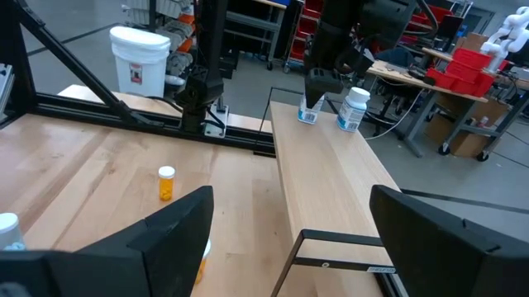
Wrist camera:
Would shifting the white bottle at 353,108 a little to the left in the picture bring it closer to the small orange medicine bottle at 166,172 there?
Yes
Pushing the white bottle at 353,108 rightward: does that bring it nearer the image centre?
No
